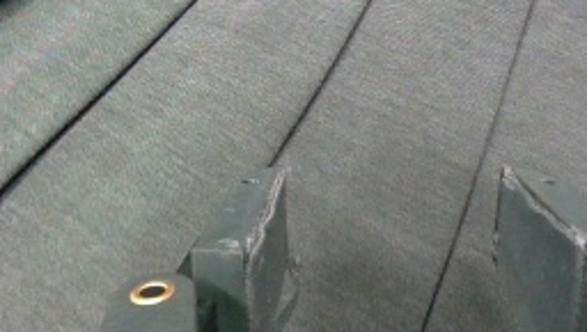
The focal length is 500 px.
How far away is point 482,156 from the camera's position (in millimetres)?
132

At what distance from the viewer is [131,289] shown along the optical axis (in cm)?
6.9

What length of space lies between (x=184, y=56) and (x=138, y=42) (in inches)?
0.72

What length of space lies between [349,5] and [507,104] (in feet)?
0.20

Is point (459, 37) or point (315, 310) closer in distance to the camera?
point (315, 310)

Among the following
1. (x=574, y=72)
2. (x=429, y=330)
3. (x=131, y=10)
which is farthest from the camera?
(x=131, y=10)

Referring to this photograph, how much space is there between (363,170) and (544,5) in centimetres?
8.5

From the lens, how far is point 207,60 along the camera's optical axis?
0.540ft

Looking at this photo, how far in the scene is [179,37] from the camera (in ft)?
0.56

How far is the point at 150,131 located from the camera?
0.508ft

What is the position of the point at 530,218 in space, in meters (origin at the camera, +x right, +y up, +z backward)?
(0.039, -0.009, -0.079)

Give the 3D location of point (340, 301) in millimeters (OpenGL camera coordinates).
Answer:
(12, -33, -120)

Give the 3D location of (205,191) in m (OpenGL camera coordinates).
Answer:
(-0.024, -0.007, -0.141)

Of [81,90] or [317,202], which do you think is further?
[81,90]

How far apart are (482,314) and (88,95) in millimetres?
134

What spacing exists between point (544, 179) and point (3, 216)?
14.2 cm

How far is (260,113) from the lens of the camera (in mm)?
151

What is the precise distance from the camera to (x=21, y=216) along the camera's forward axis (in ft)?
0.49

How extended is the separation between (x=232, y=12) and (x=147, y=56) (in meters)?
0.03

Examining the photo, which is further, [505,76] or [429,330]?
[505,76]

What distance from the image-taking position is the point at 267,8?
0.564 feet

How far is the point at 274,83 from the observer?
0.510ft

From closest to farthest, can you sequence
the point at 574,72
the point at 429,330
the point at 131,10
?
the point at 429,330 → the point at 574,72 → the point at 131,10
